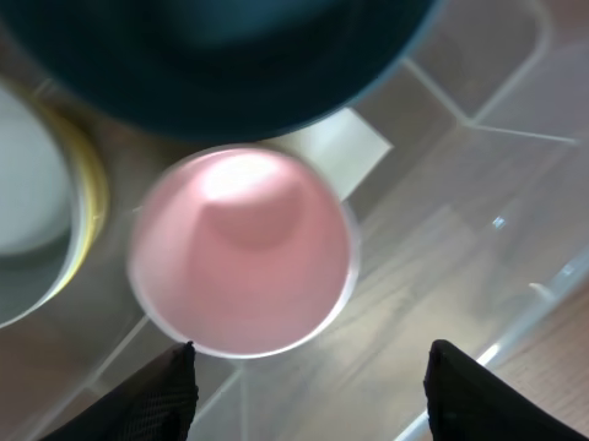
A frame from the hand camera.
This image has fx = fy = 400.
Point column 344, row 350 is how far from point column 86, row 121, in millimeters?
212 millimeters or so.

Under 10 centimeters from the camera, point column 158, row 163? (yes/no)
no

